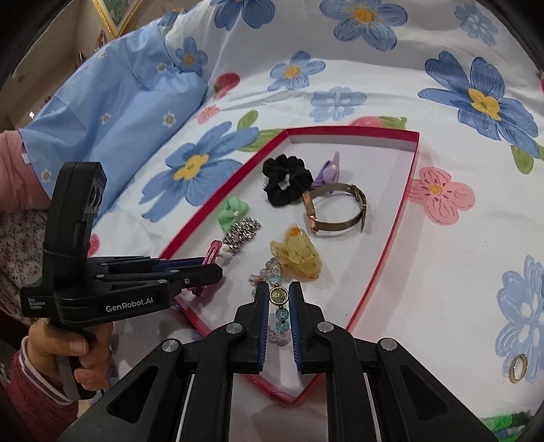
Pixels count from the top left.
The nearer to the camera, of point (289, 397) and point (140, 78), is point (289, 397).
The nearer to the camera, of point (216, 258) and point (445, 324), is point (445, 324).
The nearer to the camera, of point (349, 190) and point (179, 83), is point (349, 190).
